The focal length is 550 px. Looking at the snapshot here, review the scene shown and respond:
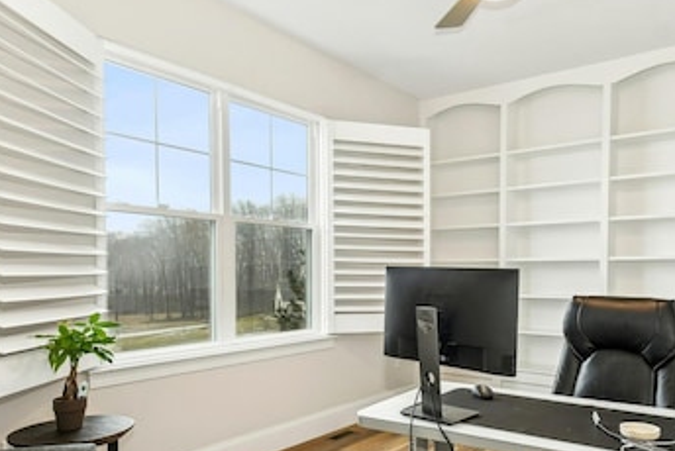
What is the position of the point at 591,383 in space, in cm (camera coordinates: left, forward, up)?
(-101, 198, -62)

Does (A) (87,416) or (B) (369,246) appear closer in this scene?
(A) (87,416)

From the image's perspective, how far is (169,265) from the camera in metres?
3.35

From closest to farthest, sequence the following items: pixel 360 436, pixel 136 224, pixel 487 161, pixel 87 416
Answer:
pixel 87 416 < pixel 136 224 < pixel 360 436 < pixel 487 161

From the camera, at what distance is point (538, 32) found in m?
3.58

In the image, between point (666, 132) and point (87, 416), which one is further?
point (666, 132)

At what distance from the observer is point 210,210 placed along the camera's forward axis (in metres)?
3.53

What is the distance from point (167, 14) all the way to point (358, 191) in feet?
5.51

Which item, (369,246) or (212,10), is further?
(369,246)

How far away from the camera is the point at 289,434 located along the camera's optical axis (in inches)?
145

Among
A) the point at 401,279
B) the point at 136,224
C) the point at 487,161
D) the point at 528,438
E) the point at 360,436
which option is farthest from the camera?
the point at 487,161

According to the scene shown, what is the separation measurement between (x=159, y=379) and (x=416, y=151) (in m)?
2.57

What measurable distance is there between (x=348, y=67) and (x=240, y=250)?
1704mm

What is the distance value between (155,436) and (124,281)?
86 cm

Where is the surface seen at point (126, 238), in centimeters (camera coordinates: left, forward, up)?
(112, 319, -10)

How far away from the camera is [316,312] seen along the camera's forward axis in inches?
162

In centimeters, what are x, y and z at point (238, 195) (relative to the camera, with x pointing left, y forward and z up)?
(61, 371, 17)

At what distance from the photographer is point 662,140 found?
3782 mm

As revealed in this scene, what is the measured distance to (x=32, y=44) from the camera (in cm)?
255

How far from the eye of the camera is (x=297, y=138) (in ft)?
13.7

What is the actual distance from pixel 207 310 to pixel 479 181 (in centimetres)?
257

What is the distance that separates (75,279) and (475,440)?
80.1 inches

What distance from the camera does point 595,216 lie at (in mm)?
3928
